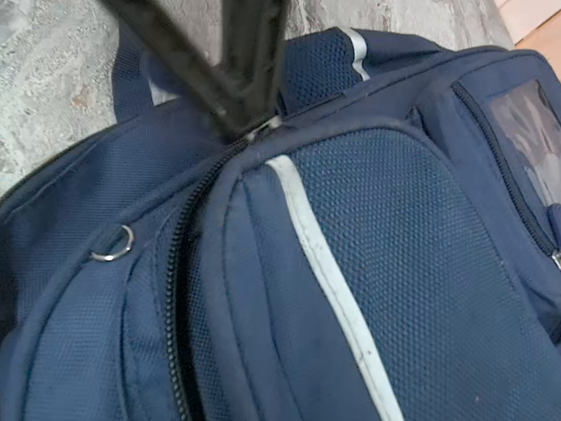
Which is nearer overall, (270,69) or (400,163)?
(270,69)

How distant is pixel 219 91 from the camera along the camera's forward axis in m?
0.124

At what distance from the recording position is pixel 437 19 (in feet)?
1.544

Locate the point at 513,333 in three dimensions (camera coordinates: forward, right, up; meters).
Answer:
(0.175, 0.087, -0.044)

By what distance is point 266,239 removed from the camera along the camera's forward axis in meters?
0.122

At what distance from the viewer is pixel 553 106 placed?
296 millimetres

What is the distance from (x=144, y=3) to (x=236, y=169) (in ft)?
0.149

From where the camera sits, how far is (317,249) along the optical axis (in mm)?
129

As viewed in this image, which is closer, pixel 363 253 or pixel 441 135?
pixel 363 253

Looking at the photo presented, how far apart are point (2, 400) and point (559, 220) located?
25.6 cm

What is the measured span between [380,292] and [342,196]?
0.030 m

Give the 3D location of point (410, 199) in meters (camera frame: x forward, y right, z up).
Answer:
(0.168, 0.046, 0.003)

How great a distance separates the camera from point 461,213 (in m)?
0.185

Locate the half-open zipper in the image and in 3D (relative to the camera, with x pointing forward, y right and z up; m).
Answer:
(179, 333), at (0.114, -0.026, -0.029)

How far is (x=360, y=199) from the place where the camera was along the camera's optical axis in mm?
152

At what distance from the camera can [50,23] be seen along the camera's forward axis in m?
0.252

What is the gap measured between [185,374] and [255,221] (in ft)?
0.132

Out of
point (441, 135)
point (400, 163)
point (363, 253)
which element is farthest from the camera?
point (441, 135)
